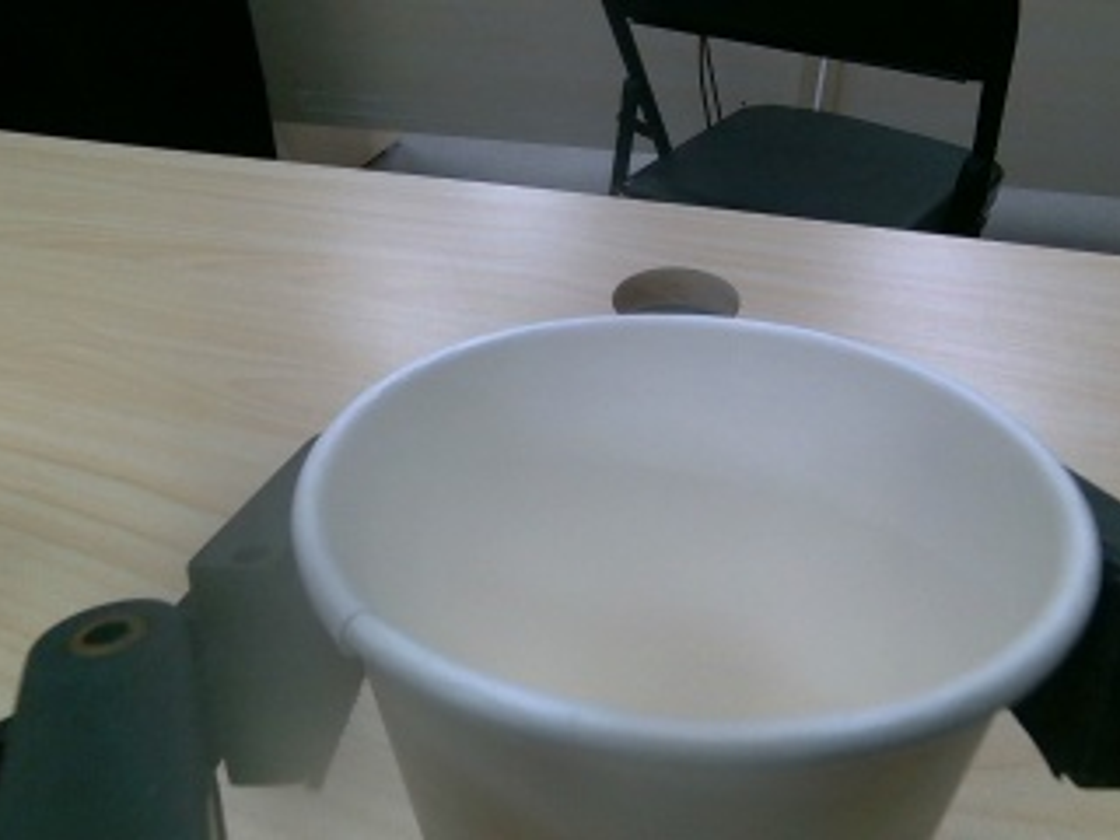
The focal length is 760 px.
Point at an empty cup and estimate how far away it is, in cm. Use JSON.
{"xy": [694, 540], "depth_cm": 10.9}
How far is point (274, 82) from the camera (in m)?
1.565
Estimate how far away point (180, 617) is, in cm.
6.4
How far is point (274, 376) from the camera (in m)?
0.265
